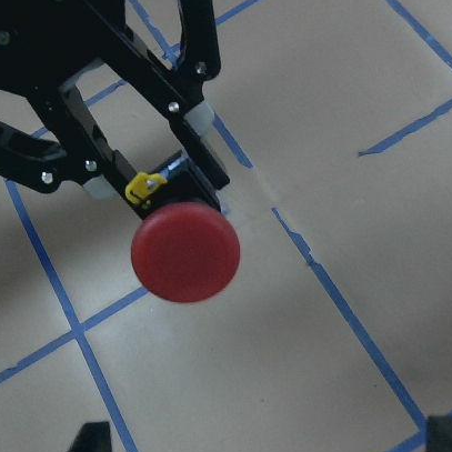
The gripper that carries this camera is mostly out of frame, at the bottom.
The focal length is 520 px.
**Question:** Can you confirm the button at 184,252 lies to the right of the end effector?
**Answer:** No.

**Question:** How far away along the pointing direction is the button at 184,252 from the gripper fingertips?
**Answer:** Around 84 mm forward.

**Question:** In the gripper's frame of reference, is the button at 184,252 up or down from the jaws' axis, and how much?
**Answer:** Move 45 mm up.

